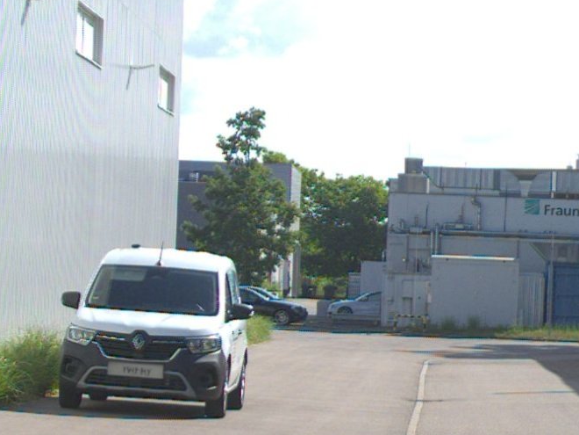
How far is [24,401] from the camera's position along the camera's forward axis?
3150 centimetres

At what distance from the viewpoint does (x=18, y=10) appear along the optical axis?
153 ft

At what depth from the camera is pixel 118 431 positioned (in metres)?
28.9

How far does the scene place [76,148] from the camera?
53827 millimetres

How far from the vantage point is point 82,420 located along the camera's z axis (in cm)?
2981

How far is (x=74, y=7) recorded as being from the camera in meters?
53.1

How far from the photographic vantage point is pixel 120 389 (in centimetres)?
3240

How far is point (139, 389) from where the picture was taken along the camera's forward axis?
32.0m

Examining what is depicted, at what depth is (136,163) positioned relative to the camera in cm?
6332
